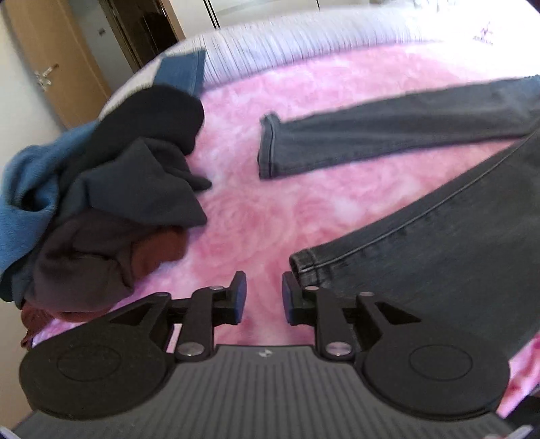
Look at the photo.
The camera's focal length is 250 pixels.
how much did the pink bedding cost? can't tell from a photo
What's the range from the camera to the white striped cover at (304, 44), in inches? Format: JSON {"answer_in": 23.0}
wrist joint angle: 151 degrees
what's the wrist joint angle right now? 151 degrees
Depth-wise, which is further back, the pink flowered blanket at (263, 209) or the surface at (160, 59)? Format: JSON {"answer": "surface at (160, 59)"}
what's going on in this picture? a black gripper is held over a bed with pink bedding, with dark grey clothing laid out on it and a heap of dark and blue fabric on the left.
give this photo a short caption gripper above clothes on a bed
